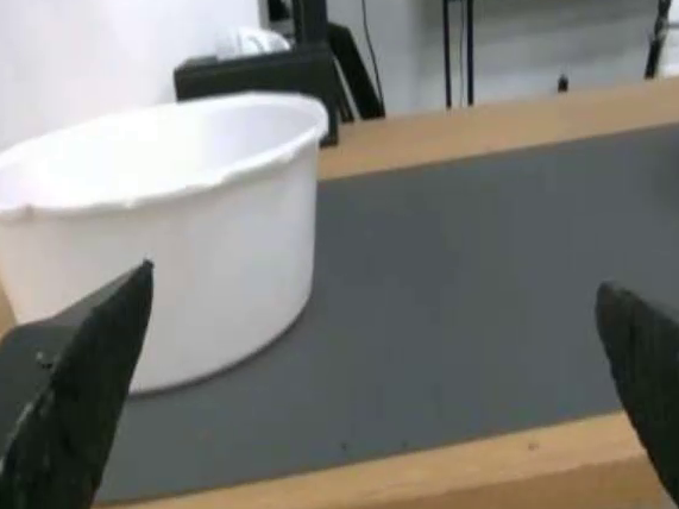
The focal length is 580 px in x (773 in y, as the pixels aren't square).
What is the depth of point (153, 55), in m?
0.826
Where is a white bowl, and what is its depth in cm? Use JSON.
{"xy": [199, 188], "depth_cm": 27.5}
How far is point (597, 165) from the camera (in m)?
0.548
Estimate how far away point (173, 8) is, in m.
0.810
